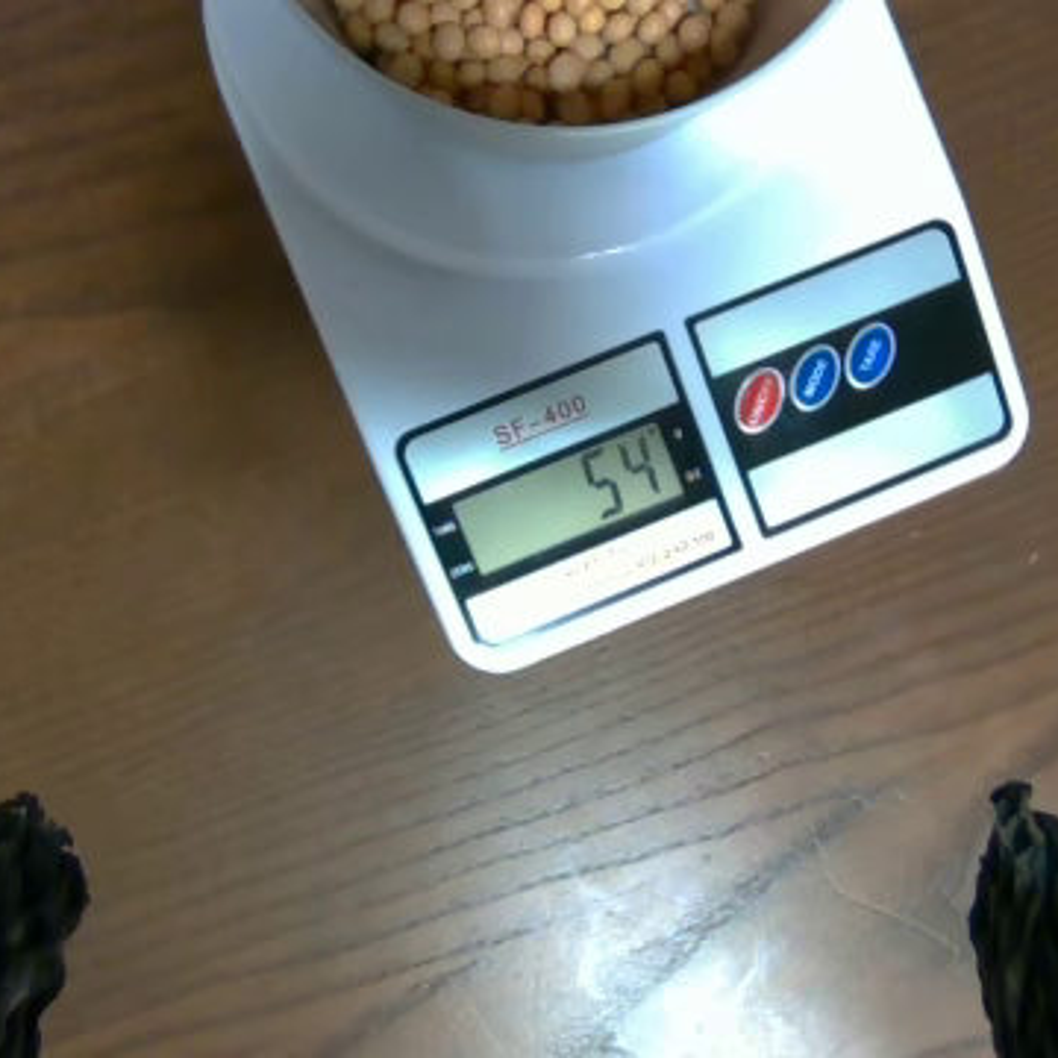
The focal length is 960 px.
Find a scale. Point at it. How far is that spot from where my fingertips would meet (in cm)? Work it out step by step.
Where the fingertips would meet: at (520, 869), depth ≈ 9.5 cm
Scale: at (662, 336), depth ≈ 22.2 cm
Forward = object depth - fingertip depth = 22.2 - 9.5 = 12.7 cm
Right of the fingertips ≈ 3.2 cm
Down from the fingertips ≈ -7.9 cm
Total distance = √(forward² + right² + down²) = √(12.7² + 3.2² + (-7.9)²) = 15.3 cm
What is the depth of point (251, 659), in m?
0.239
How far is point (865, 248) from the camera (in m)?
0.223
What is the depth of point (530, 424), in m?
0.221
